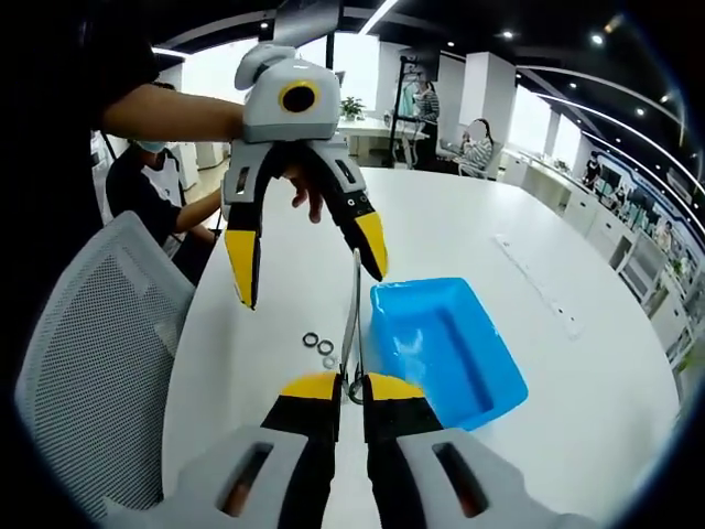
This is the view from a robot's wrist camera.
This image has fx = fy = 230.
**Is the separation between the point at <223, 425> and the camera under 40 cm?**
yes

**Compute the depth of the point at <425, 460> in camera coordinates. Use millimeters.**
Roughly 44 mm from the viewpoint.

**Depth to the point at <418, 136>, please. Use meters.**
Depth: 1.92 m.

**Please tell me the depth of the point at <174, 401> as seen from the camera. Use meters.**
I'd estimate 0.16 m.

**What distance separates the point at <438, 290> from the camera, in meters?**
About 0.27 m.

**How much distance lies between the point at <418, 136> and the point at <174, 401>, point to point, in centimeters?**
240 cm

